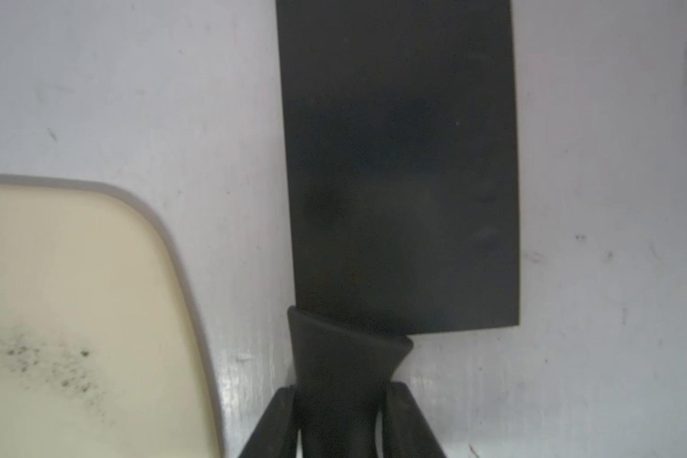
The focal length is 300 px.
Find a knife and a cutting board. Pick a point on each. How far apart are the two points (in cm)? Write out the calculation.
Knife: at (401, 152), depth ~ 8.5 cm
Cutting board: at (26, 316), depth ~ 9.2 cm
Gap in the image plane ~ 12.0 cm
Depth gap = 9.2 - 8.5 = 0.7 cm
Distance = sqrt(gap in the image plane**2 + depth gap**2) = sqrt(12.0**2 + 0.7**2) = 12.0 cm
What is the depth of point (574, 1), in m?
0.081
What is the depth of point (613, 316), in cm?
8.9
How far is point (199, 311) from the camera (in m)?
0.091
